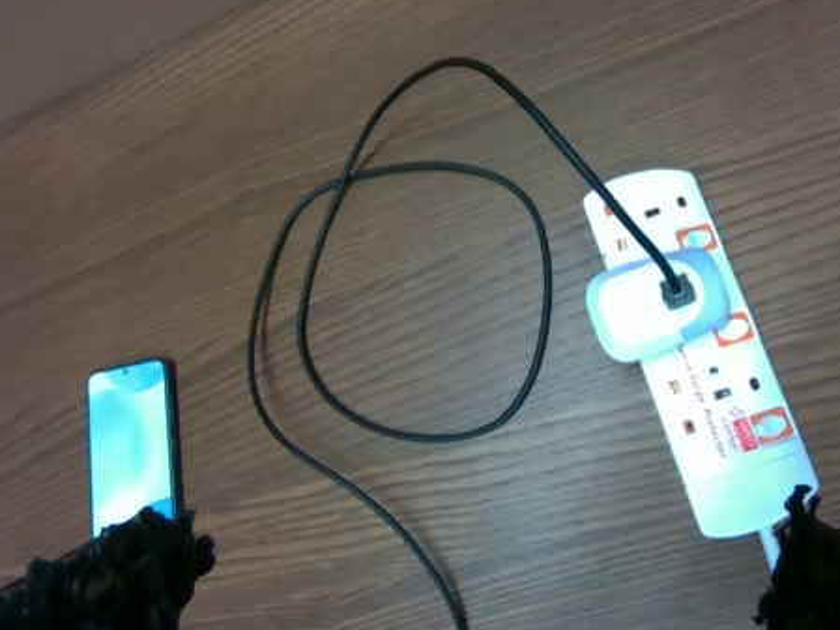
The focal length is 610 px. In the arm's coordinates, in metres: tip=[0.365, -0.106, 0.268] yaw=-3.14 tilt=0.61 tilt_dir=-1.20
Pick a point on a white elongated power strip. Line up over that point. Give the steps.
White elongated power strip: at (724, 412)
Spot straight below the gripper: (603, 446)
Error right in the picture: about 0.065 m
Error up in the picture: about 0.021 m
Picture right, in the arm's axes = (cos(yaw), sin(yaw)) = (cos(-3.14), sin(-3.14)) = (-1.000, -0.002)
Picture up, in the arm's axes = (-sin(yaw), cos(yaw)) = (0.002, -1.000)
Move = error right * picture right + error up * picture up = 0.065 * (-1.000, -0.002) + 0.021 * (0.002, -1.000) = (-0.065, -0.021) m
Target = tip + move = (0.365, -0.106) + (-0.065, -0.021) = (0.300, -0.127) m
Distance to move = sqrt((-0.065)^2 + (-0.021)^2) = 0.068 m
Lined up before moving (within 0.02 m)? 0.068 >= 0.02, so no
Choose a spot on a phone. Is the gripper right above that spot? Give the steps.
Phone: at (130, 389)
Spot straight below the gripper: (603, 446)
Error right in the picture: about -0.345 m
Error up in the picture: about 0.034 m
Picture right, in the arm's axes = (cos(yaw), sin(yaw)) = (cos(-3.14), sin(-3.14)) = (-1.000, -0.002)
Picture up, in the arm's axes = (-sin(yaw), cos(yaw)) = (0.002, -1.000)
Move = error right * picture right + error up * picture up = -0.345 * (-1.000, -0.002) + 0.034 * (0.002, -1.000) = (0.345, -0.033) m
Target = tip + move = (0.365, -0.106) + (0.345, -0.033) = (0.710, -0.139) m
Distance to move = sqrt(0.345^2 + (-0.033)^2) = 0.347 m
Lined up (within 0.02 m)? 0.347 >= 0.02, so no
